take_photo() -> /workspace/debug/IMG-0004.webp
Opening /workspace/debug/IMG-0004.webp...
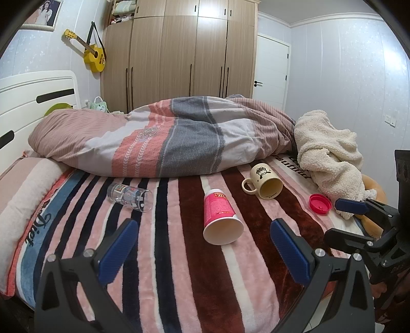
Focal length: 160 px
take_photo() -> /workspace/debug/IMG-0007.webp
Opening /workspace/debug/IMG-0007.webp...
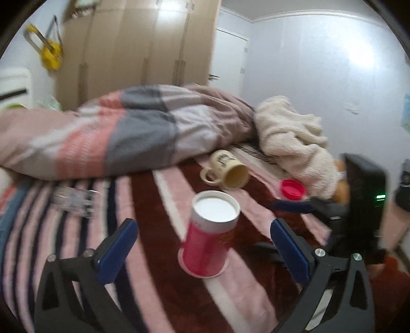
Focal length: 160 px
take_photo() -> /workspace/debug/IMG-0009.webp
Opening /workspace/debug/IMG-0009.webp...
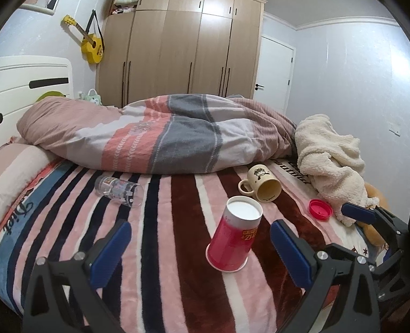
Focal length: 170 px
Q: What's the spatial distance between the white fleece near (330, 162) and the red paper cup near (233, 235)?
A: approx 44.2 centimeters
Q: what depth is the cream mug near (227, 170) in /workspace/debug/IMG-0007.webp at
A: About 38.4 centimeters from the camera.
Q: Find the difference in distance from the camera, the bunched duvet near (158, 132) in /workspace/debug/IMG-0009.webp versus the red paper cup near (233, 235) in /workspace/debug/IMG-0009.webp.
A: by 31.0 centimeters
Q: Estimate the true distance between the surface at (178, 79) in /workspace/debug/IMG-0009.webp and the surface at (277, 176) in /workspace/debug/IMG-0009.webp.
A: Close to 177.9 centimeters.
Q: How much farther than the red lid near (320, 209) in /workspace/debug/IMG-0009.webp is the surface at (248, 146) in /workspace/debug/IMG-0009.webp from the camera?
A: The surface at (248, 146) in /workspace/debug/IMG-0009.webp sits 15.0 centimeters further back.
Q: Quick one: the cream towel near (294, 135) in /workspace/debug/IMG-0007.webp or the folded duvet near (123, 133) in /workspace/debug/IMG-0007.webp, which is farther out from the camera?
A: Probably the cream towel.
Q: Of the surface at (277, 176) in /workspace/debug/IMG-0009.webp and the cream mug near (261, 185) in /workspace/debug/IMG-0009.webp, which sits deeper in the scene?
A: Farther: the surface at (277, 176) in /workspace/debug/IMG-0009.webp
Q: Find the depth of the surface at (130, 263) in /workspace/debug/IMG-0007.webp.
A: The depth is 20.6 centimeters.
